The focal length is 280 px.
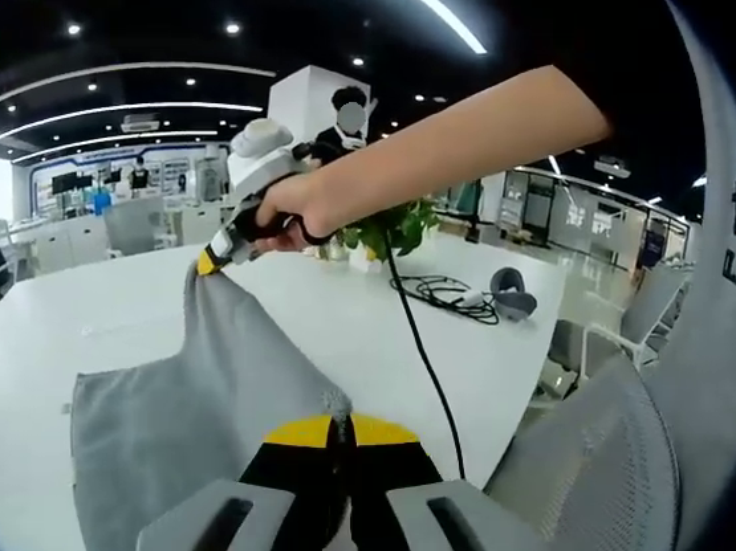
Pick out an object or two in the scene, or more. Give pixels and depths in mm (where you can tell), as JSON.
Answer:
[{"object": "grey headset", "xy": [519, 292]}, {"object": "white bench", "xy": [336, 310], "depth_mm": 584}, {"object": "green plant", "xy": [389, 227]}, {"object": "grey towel", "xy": [190, 403], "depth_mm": 265}, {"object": "white mesh chair", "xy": [588, 482]}, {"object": "black cable", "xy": [419, 349]}]

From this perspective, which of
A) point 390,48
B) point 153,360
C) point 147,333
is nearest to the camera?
point 153,360

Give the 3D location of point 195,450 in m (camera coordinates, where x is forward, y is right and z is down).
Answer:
(0.207, -0.176, 0.181)

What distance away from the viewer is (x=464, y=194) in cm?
191.0

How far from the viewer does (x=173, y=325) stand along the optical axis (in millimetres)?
431

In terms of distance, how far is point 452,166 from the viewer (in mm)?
183

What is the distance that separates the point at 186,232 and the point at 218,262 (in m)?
2.63

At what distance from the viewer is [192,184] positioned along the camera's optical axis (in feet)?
10.21

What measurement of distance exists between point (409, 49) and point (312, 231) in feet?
12.13

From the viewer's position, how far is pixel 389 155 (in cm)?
19.2

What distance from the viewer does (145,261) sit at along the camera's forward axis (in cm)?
74.8

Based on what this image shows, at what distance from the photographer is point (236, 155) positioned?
24.4 cm

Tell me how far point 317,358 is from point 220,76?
4.86 m

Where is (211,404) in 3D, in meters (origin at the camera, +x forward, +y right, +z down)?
(0.269, -0.183, 0.152)

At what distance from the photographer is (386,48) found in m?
2.66

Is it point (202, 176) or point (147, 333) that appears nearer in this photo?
point (147, 333)

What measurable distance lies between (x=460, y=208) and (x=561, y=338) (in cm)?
117.8

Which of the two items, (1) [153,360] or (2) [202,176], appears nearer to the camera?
(1) [153,360]
